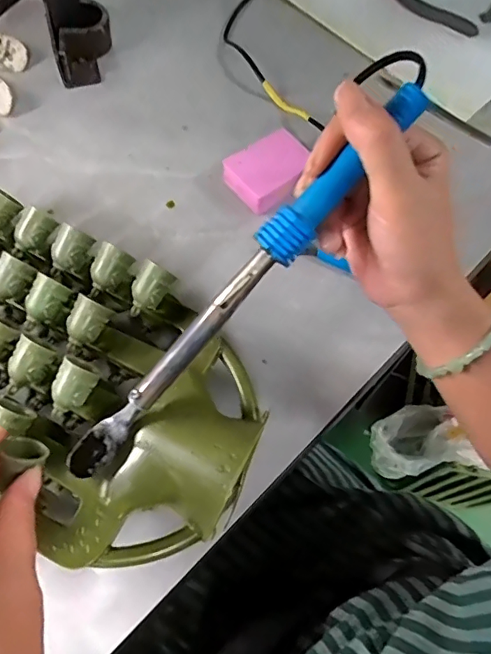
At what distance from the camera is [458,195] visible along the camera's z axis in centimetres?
63.5

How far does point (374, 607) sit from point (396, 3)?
0.64 metres

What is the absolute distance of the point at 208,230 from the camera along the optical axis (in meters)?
0.46

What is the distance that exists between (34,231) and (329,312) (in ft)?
0.76

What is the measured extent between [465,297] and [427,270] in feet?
0.12

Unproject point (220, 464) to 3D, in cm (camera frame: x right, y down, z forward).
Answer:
(-1.5, 7.9, 29.3)

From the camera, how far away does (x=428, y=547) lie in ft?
1.43

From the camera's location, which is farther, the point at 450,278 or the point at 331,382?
the point at 331,382

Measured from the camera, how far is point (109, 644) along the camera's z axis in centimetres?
32.1

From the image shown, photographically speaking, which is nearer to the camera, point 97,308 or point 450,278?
point 450,278

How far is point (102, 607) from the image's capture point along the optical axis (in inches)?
12.92

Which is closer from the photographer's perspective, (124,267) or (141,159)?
(124,267)

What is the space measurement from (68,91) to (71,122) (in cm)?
4.7

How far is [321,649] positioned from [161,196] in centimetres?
39.0

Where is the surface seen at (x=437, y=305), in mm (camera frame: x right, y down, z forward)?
(111, -12, 293)

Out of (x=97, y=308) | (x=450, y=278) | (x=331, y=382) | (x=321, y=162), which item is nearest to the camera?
(x=321, y=162)

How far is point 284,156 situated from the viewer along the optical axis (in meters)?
0.45

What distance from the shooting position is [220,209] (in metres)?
0.47

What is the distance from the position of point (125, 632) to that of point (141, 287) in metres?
0.22

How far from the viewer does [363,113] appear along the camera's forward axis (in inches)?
9.65

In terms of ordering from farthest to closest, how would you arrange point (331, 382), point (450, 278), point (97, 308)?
point (331, 382), point (97, 308), point (450, 278)

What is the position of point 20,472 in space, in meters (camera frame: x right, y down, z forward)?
(-0.112, 0.072, 0.252)

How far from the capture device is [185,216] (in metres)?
0.46
